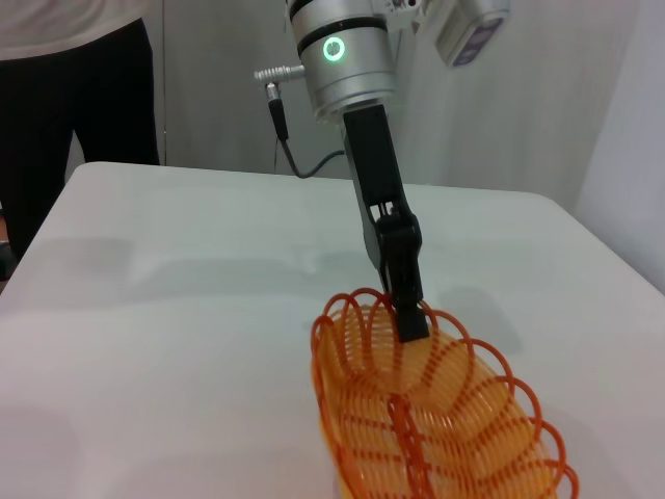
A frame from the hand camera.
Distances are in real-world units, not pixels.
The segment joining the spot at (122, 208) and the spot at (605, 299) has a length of 20.0 in.
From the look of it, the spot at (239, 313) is 20.6 in from the camera.
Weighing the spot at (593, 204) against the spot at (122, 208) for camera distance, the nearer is the spot at (122, 208).
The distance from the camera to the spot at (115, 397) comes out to 16.4 in.
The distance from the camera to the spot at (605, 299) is 25.7 in.
